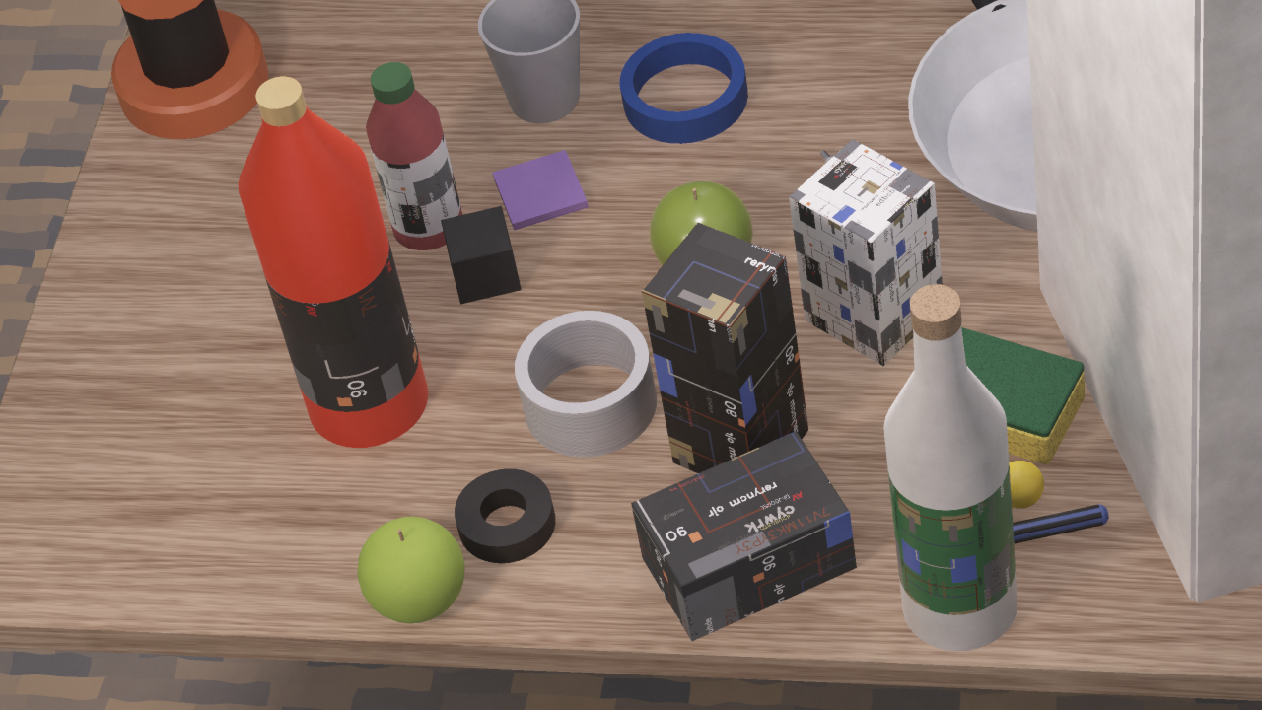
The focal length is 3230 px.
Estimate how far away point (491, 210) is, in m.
2.368
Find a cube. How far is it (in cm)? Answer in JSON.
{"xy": [480, 254], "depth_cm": 234.0}
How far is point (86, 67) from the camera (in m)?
3.943
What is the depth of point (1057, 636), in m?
2.113
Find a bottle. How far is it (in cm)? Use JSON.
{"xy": [949, 488], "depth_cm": 198.7}
